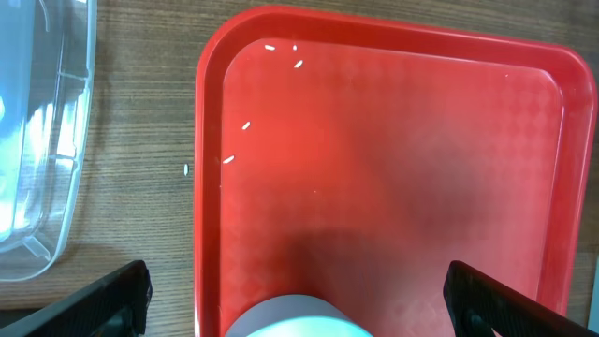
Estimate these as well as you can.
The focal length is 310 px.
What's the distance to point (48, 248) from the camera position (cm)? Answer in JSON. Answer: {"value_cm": 17.6}
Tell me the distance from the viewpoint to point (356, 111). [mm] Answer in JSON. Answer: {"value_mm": 208}
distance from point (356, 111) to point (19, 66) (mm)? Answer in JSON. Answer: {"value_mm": 191}
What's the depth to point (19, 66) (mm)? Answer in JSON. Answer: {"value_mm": 155}
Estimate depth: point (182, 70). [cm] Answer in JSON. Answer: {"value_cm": 18.4}
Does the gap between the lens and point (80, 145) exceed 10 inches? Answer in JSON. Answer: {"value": false}
